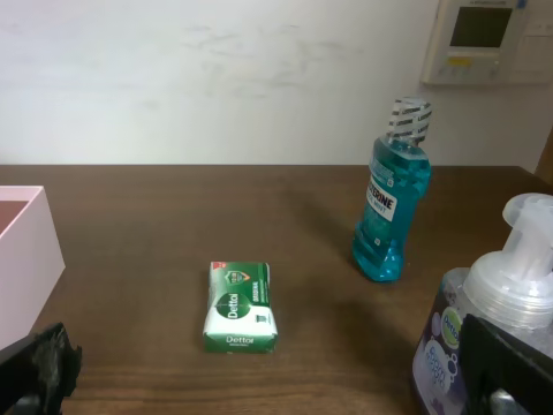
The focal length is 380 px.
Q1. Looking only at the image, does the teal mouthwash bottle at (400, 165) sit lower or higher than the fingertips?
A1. higher

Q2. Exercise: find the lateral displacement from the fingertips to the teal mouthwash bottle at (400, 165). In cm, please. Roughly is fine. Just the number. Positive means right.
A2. +13

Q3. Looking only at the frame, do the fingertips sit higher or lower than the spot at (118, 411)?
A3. higher

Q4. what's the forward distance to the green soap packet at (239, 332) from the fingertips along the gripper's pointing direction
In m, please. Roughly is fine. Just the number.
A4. 0.15

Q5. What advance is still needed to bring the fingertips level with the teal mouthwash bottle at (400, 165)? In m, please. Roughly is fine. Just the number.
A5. 0.24

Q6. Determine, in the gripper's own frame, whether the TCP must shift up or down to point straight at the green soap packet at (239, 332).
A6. down

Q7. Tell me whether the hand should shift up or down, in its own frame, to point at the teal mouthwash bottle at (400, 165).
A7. down

